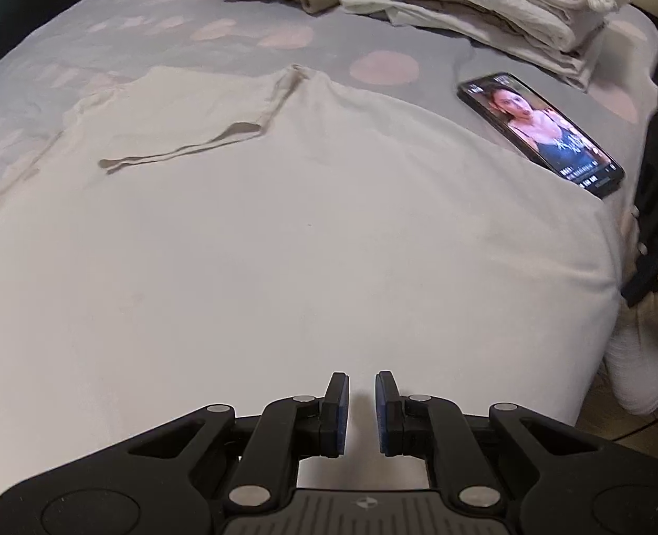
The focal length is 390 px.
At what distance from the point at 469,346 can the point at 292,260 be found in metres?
0.112

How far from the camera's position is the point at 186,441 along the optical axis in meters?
0.084

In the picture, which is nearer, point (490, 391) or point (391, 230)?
point (490, 391)

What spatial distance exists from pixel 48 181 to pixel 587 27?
1.937 feet

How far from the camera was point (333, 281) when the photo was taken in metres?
0.224

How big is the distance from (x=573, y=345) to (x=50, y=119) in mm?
639

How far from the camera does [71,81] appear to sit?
1.625 ft

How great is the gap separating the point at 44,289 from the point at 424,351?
0.282m

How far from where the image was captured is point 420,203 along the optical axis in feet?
0.815

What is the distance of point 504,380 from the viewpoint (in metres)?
0.183

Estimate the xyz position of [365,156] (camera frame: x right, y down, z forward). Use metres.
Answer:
(0.025, -0.080, 0.278)

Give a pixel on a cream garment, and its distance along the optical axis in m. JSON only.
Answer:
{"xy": [270, 231], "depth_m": 0.249}

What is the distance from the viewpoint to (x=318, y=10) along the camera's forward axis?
18.03 inches

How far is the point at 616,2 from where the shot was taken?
25.3 cm

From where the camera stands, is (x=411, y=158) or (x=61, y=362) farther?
(x=411, y=158)

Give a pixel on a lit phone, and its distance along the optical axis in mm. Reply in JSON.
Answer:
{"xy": [540, 131], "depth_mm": 282}

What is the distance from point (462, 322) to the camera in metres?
0.202

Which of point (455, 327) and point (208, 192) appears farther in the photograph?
point (208, 192)

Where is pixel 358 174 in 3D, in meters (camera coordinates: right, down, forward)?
(0.020, -0.064, 0.268)
